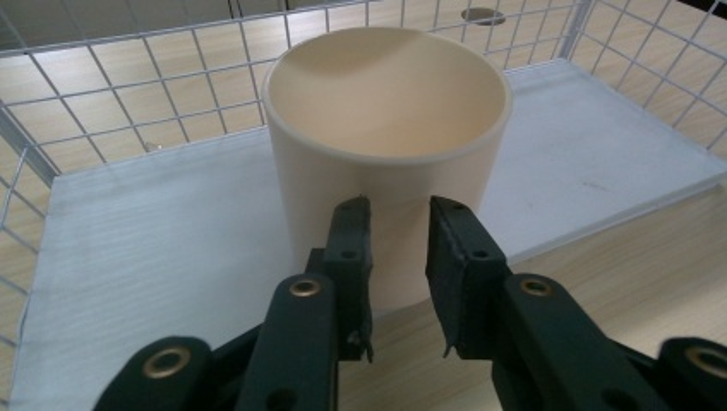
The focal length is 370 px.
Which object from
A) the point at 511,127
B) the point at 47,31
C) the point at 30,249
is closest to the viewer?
the point at 30,249

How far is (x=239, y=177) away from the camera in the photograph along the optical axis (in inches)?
8.77

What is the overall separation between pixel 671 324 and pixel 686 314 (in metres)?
0.012

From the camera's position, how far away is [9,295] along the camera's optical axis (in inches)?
7.32

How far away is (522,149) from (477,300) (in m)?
0.193

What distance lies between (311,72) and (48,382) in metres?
0.167

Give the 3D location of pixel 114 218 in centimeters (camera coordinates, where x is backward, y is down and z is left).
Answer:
(-20.0, 0.7, 13.5)

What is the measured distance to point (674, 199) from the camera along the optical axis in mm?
230

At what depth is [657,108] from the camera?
0.300 metres

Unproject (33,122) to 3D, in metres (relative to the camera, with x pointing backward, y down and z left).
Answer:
(-0.278, -0.063, 0.249)

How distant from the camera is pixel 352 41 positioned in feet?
0.565

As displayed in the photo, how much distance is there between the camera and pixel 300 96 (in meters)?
0.169

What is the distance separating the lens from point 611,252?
0.208 metres

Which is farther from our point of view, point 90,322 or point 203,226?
point 203,226

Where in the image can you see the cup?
(386,129)

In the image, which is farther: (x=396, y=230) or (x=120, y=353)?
(x=120, y=353)

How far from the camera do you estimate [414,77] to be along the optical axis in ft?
0.594

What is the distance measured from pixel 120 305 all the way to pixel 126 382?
14.1 cm
